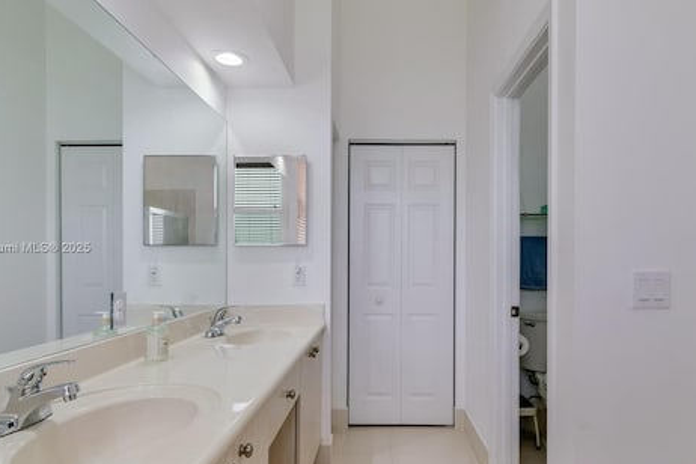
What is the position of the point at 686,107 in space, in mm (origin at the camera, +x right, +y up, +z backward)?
(1028, 376, -1066)

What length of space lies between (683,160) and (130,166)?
6.08 feet

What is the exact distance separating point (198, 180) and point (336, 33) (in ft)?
4.45

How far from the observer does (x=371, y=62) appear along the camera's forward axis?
2.77m

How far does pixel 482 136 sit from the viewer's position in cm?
219

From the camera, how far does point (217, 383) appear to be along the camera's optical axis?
1.14m

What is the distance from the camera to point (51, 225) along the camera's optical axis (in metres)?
1.12

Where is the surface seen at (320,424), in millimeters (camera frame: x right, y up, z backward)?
(-145, -1076, -2068)

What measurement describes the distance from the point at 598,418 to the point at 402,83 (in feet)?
7.80

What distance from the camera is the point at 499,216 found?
190cm

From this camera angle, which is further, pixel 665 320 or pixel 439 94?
pixel 439 94

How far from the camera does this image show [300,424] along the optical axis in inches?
64.0

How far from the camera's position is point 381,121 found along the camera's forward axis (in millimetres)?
2732

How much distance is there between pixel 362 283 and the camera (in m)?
2.72

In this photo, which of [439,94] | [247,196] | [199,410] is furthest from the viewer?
[439,94]

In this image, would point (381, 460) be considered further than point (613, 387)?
Yes

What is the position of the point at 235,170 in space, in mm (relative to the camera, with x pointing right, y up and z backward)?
(-613, 335, -2181)

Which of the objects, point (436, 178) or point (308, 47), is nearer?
point (308, 47)

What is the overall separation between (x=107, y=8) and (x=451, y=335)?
250cm

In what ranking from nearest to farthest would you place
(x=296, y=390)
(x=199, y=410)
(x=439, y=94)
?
(x=199, y=410) → (x=296, y=390) → (x=439, y=94)

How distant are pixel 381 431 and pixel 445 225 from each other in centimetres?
153

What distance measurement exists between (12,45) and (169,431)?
109 centimetres

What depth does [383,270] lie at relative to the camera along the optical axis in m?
2.71
